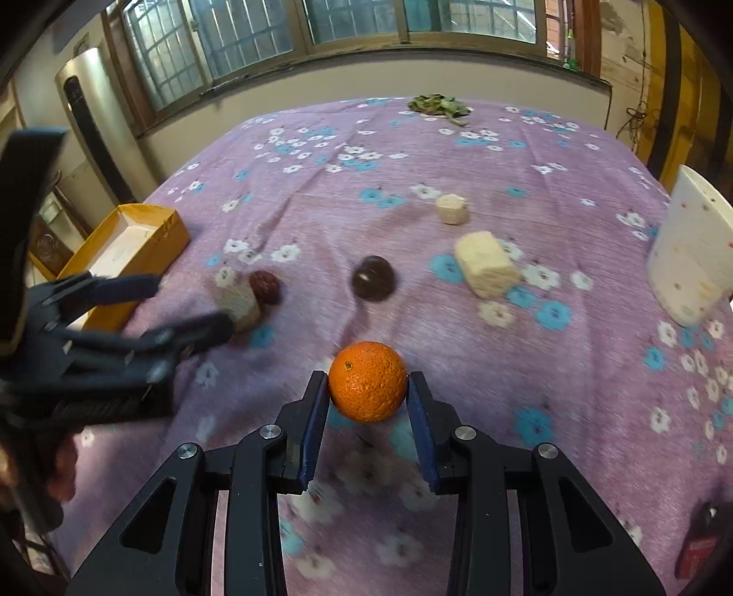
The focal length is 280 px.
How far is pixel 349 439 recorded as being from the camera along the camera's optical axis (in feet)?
0.416

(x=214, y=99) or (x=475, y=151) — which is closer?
(x=475, y=151)

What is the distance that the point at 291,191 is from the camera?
27.4cm

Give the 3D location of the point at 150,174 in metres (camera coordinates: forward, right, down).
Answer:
(1.359, -1.460, -0.900)

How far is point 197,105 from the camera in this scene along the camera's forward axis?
107.6cm

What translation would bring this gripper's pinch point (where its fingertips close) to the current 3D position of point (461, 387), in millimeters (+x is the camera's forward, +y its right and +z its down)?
(5, 49, 5)

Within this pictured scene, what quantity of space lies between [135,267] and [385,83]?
117.9 centimetres

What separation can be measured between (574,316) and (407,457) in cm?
13.3

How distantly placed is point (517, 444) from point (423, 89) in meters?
1.250

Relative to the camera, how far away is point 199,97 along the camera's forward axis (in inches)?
42.78

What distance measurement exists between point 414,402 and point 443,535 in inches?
2.74

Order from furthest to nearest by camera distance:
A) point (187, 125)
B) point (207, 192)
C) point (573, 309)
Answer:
point (187, 125) → point (207, 192) → point (573, 309)

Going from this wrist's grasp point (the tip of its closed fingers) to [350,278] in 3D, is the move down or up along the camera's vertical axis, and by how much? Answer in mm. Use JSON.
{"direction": "up", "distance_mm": 54}

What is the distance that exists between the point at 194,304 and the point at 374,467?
0.183 metres

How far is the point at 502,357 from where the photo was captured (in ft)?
0.457

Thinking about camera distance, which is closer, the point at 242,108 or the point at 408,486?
the point at 408,486

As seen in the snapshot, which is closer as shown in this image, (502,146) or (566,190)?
(566,190)

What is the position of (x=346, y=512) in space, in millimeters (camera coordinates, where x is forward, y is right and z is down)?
(104, -8, 95)

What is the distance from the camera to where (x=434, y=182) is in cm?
24.6

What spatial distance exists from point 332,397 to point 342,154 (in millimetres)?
309

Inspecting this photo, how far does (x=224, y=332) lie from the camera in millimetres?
137

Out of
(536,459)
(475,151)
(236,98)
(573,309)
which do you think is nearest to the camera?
(536,459)

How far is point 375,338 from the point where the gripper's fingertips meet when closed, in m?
0.035

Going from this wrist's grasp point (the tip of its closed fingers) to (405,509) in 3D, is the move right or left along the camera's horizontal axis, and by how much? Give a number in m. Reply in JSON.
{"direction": "right", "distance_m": 0.018}

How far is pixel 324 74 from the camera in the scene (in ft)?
3.008

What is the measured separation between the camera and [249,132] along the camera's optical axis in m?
0.460

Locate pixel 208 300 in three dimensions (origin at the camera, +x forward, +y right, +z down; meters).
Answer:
(0.200, -0.124, -0.004)
